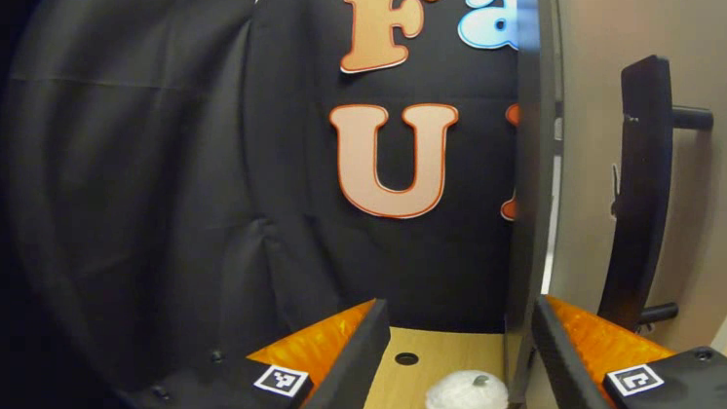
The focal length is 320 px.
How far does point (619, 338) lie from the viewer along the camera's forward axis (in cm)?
8.0

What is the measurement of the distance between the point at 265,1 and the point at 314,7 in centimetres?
18.1

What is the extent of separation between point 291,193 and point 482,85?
57.4cm

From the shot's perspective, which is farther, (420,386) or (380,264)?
(380,264)

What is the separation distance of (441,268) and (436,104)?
1.479 ft

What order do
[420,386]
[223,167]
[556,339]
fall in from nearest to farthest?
[556,339], [420,386], [223,167]

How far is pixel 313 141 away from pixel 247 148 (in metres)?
0.191

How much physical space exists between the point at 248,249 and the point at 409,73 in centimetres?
66.5

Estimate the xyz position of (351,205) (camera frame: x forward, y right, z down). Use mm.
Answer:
(787, -31, 5)

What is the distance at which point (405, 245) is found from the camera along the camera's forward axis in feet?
2.501

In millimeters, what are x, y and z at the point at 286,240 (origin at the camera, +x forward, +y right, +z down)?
(846, -218, 114)

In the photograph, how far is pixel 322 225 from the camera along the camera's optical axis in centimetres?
82.5

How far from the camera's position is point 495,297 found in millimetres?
718

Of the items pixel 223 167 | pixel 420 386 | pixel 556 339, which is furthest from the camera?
pixel 223 167

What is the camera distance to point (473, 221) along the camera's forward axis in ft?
2.263

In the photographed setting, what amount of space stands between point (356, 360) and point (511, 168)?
640mm

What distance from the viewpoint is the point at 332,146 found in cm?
77.9

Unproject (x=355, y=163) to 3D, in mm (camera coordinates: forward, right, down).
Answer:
(760, -22, -113)

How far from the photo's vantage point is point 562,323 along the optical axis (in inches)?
4.07

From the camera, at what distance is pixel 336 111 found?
748 mm

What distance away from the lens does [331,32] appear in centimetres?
72.4

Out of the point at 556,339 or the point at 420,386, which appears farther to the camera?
the point at 420,386
